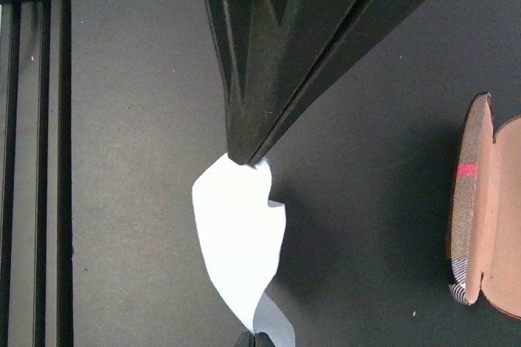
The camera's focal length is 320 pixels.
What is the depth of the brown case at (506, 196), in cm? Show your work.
Physical size ~ 15.2 cm
Opposite edges: (506, 122), (506, 313)
Size in pixels = 313 - 122 = 191 px
Distance = focal length * physical size / size in pixels = 320 * 15.2 / 191 = 25.5 cm
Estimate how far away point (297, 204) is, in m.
0.268
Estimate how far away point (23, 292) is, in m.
0.255
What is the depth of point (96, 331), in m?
0.249
